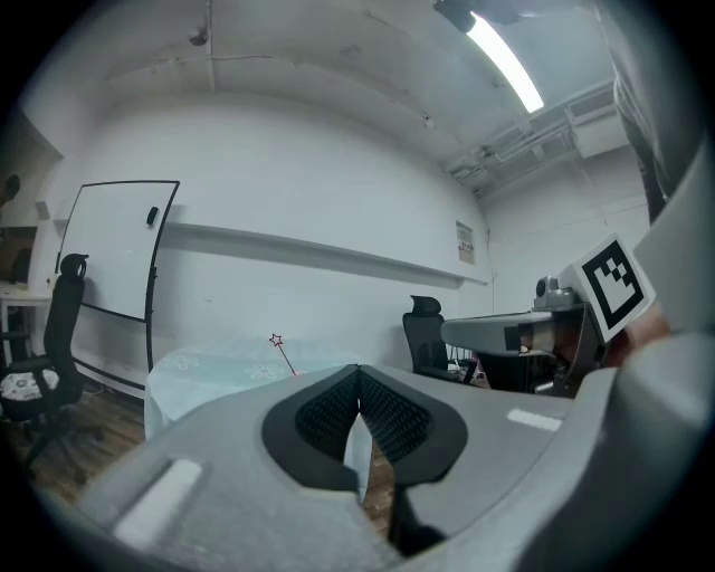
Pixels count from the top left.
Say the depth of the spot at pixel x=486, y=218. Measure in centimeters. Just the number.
234.3
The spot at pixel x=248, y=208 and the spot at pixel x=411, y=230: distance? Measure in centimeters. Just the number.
144.0
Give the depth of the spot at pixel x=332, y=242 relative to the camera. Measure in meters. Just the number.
1.246
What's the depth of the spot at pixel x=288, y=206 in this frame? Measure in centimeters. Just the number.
113.1
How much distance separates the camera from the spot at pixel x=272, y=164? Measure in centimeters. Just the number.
109.0
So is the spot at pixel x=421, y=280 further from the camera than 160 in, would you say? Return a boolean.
false
